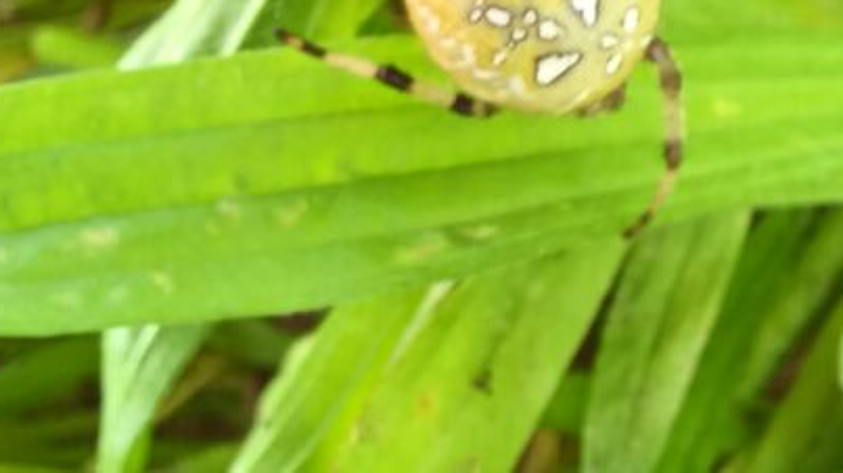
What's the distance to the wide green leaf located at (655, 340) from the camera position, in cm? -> about 12.4 cm
